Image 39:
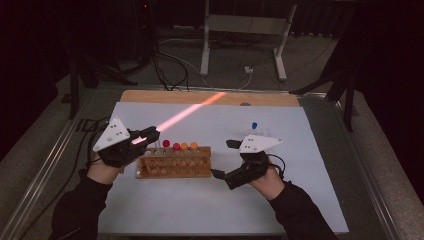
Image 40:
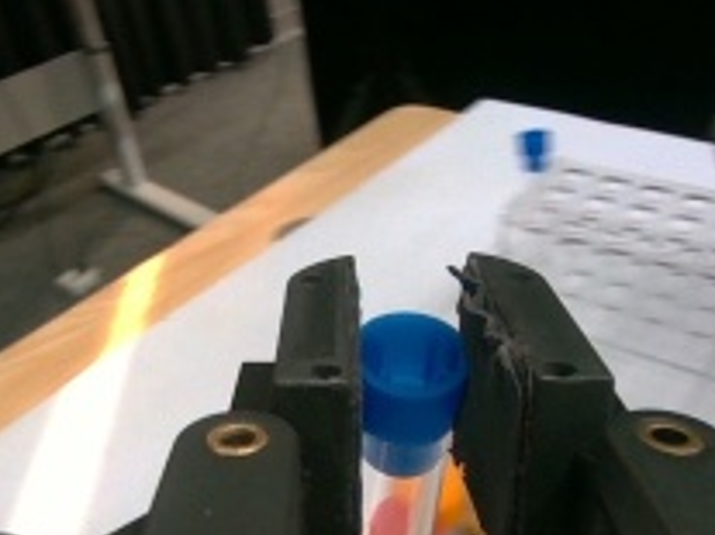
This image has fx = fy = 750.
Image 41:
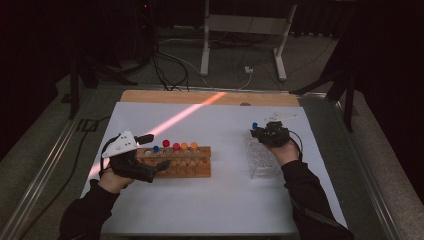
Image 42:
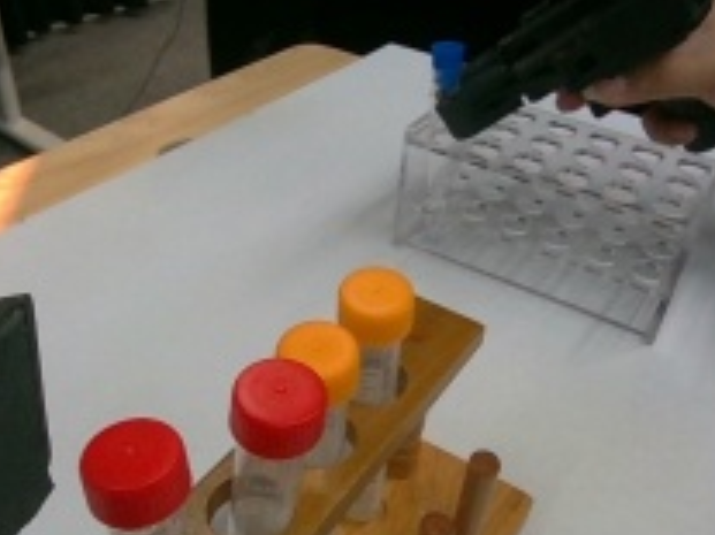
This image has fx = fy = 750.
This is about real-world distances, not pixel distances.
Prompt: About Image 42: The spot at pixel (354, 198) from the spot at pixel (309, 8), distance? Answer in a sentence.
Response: It comes to 111 centimetres.

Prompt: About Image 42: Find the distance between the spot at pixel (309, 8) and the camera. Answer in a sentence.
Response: Its depth is about 149 centimetres.

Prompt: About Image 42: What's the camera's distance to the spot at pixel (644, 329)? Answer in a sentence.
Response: It's about 38 centimetres away.

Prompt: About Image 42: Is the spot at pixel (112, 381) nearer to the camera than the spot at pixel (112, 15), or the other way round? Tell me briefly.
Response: The spot at pixel (112, 381), I think.

